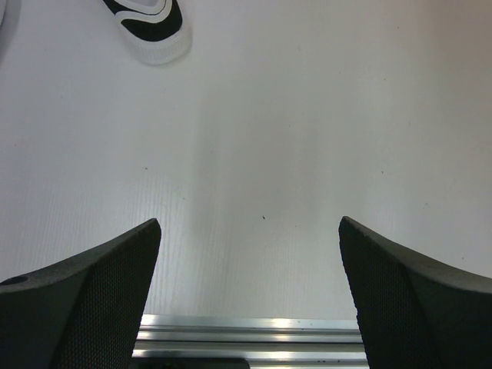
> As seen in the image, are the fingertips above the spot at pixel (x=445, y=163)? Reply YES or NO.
NO
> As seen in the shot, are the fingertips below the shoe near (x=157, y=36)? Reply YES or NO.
YES
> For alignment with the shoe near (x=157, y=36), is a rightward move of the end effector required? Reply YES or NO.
NO
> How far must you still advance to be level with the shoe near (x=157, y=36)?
26.3 cm
